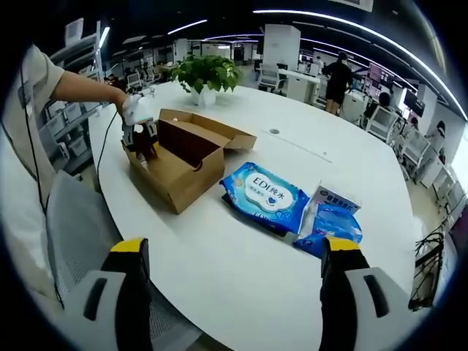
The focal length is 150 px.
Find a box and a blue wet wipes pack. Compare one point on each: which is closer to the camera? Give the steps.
Box: at (187, 159), depth ≈ 43.6 cm
Blue wet wipes pack: at (259, 194), depth ≈ 30.8 cm
Compare the depths: 30.8 < 43.6
Answer: blue wet wipes pack
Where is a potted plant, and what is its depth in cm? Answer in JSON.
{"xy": [210, 73], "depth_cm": 63.7}
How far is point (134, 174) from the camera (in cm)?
39.2
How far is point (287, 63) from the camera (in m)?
4.089
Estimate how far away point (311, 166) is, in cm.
43.2
